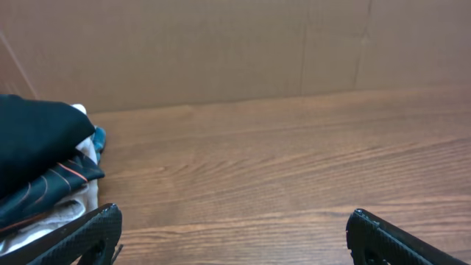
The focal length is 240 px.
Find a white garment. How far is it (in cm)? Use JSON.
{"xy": [76, 205], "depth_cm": 26.8}
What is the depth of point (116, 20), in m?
0.505
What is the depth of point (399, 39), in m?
0.575
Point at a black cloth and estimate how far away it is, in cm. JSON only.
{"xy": [25, 205], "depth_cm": 22.8}
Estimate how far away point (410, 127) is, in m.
0.459
